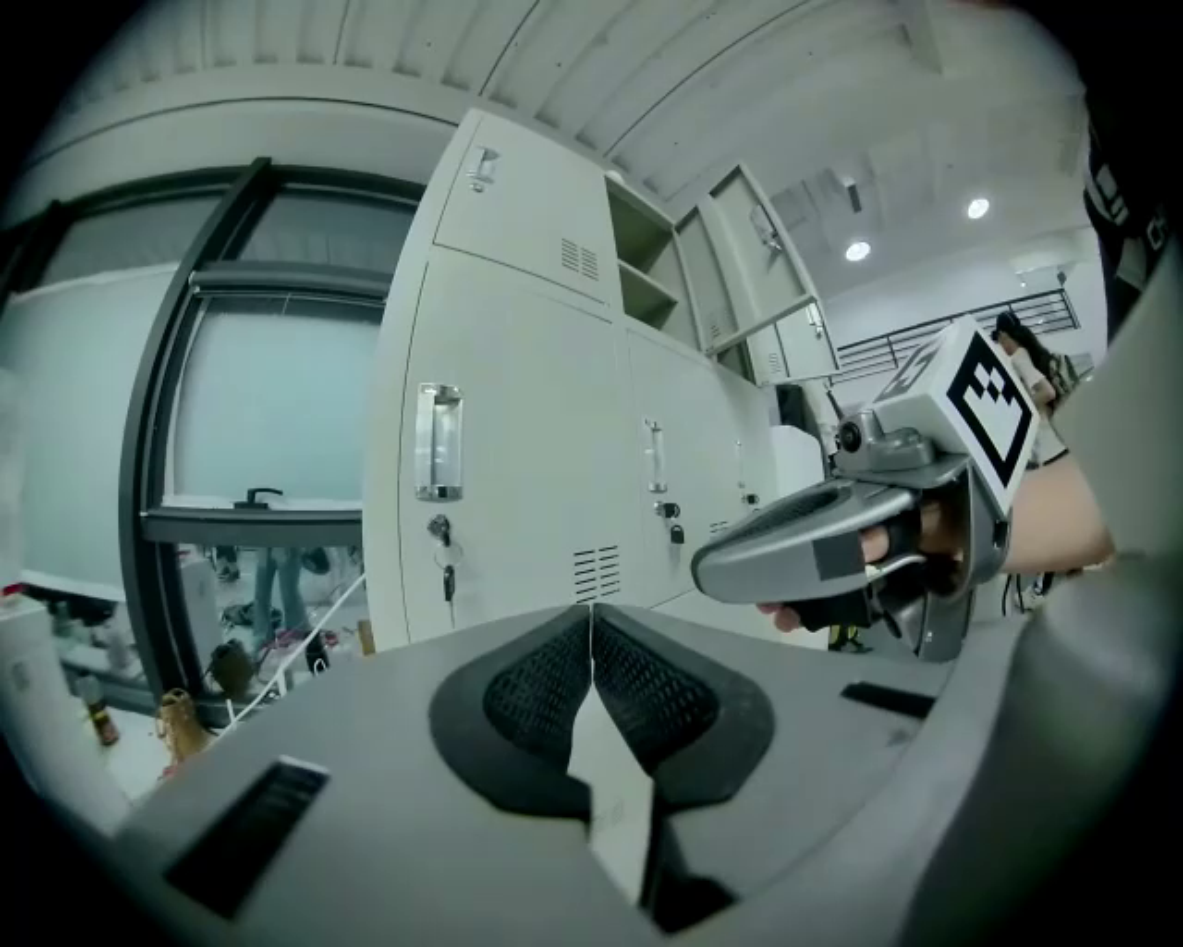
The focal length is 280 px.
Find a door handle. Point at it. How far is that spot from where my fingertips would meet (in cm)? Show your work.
Where the fingertips would meet: at (609, 597), depth ≈ 11.0 cm
Door handle: at (437, 439), depth ≈ 23.9 cm
Ahead = object depth - fingertip depth = 23.9 - 11.0 = 12.9 cm
Right of the fingertips ≈ -14.9 cm
Down from the fingertips ≈ -8.1 cm
Distance = sqrt(ahead^2 + right^2 + down^2) = sqrt(12.9^2 + (-14.9)^2 + (-8.1)^2) = 21.3 cm
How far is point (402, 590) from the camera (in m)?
0.204
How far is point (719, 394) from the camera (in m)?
0.574
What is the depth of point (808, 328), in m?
0.670
